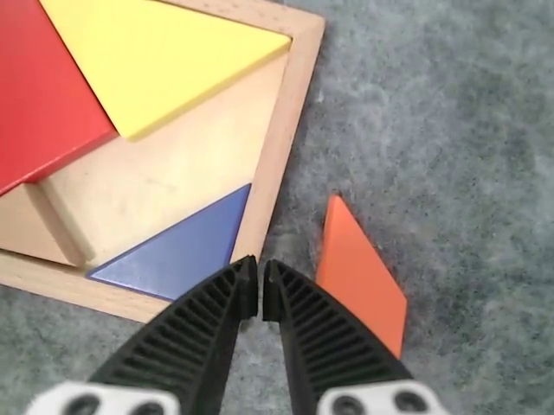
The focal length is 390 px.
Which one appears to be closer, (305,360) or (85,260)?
(305,360)

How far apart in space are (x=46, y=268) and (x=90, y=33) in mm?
86

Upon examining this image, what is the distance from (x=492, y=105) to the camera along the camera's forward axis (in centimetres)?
15.0

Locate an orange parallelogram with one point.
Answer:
(359, 269)

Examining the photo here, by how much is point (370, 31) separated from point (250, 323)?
0.12m

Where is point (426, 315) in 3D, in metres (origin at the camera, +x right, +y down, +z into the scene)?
(0.060, 0.044, 0.153)

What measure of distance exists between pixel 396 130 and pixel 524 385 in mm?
111

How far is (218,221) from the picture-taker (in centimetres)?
14.2

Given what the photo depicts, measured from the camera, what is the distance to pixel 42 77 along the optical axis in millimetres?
139

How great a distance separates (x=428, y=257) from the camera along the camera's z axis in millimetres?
153

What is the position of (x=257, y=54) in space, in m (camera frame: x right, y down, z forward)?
(-0.005, -0.053, 0.140)

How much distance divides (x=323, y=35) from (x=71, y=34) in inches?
3.58

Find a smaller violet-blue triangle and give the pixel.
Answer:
[177, 251]

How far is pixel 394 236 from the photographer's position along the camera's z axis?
0.501 ft

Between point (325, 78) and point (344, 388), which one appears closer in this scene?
point (344, 388)

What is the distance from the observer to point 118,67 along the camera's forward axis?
0.459 ft

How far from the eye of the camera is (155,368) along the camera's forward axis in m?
0.08

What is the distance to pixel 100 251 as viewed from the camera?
0.15 m

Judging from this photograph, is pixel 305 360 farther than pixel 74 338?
No
